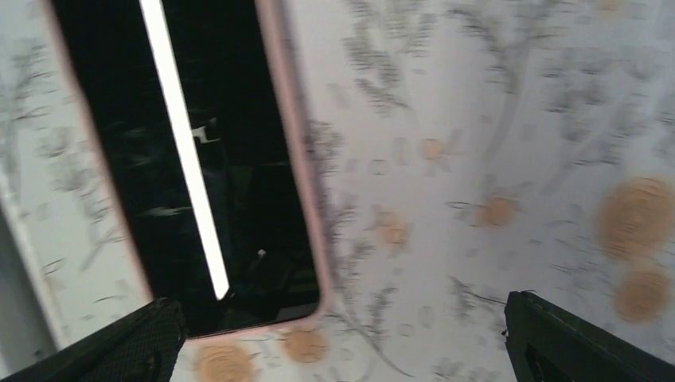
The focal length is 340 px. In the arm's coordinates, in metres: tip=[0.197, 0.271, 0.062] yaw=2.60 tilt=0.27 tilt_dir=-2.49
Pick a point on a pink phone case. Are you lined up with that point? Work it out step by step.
Pink phone case: at (284, 99)
Where the gripper would land: (334, 248)
Error right in the image ~ -0.018 m
Error up in the image ~ 0.063 m
Image right, in the arm's axes = (cos(yaw), sin(yaw)) = (cos(2.60), sin(2.60)) = (-0.857, 0.516)
Image up, in the arm's axes = (-sin(yaw), cos(yaw)) = (-0.516, -0.857)
Move = error right * image right + error up * image up = -0.018 * (-0.857, 0.516) + 0.063 * (-0.516, -0.857) = (-0.017, -0.063) m
Target = tip + move = (0.197, 0.271) + (-0.017, -0.063) = (0.180, 0.208) m
Length of the move = sqrt((-0.017)**2 + (-0.063)**2) = 0.065 m
Lined up (within 0.02 m)? 0.065 >= 0.02, so no
